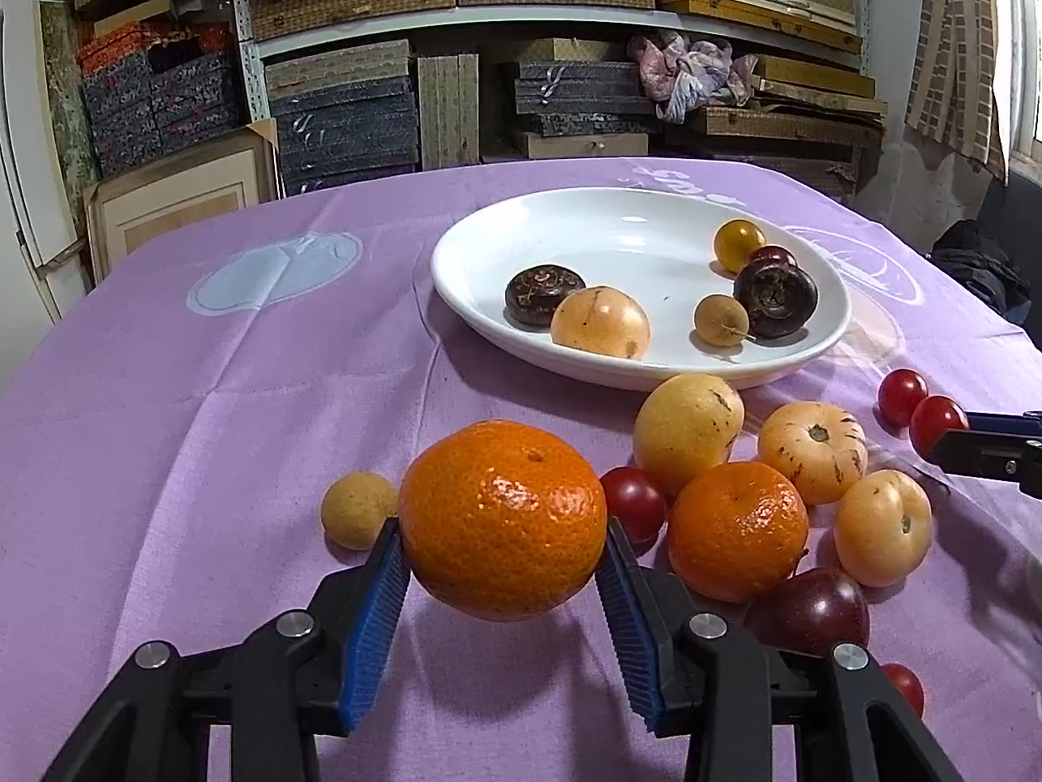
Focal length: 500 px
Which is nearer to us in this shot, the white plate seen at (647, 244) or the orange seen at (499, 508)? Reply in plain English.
That would be the orange.
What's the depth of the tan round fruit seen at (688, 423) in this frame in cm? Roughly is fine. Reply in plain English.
The camera is 16 cm from the tan round fruit seen at (688, 423).
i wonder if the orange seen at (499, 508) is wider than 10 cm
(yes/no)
No.
